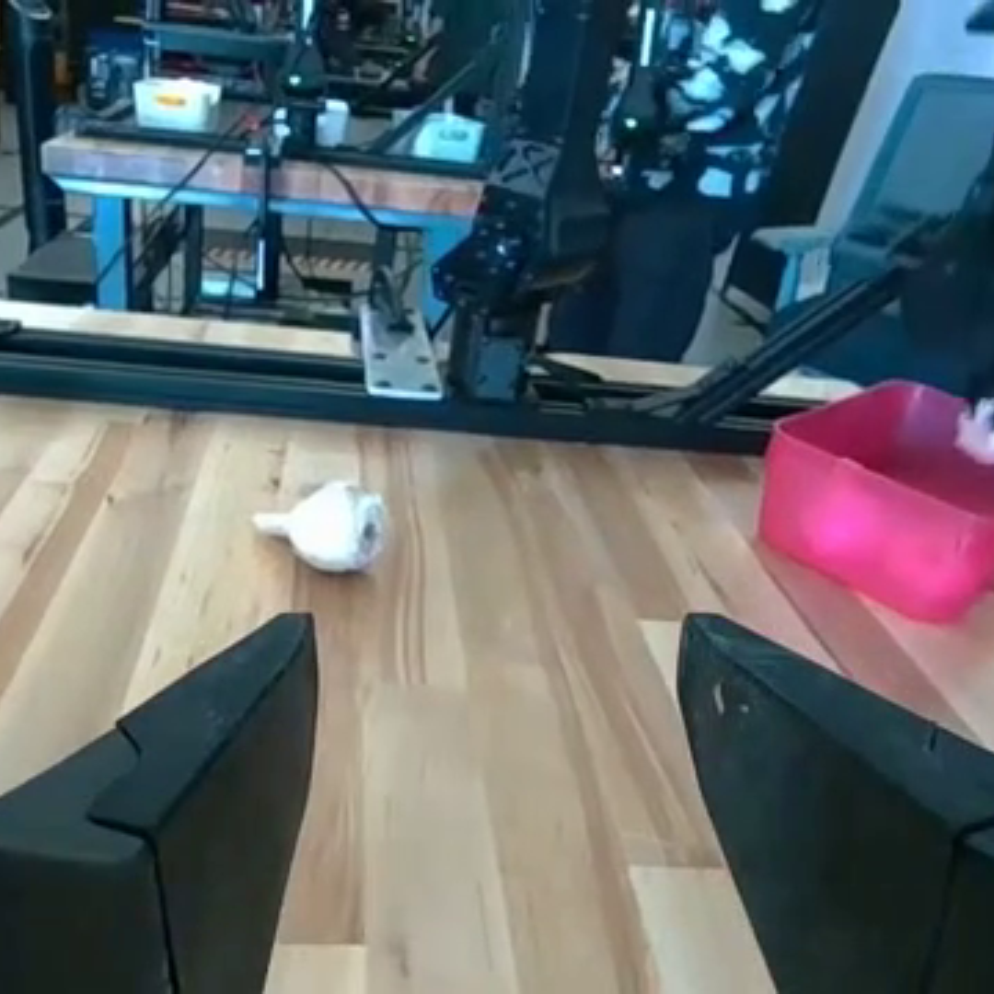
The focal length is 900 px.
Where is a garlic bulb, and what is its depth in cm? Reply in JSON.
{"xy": [332, 525], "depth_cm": 41.1}
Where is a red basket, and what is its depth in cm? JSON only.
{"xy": [915, 523], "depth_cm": 43.5}
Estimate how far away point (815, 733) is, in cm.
7.5
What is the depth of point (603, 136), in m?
0.55
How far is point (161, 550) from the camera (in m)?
0.43
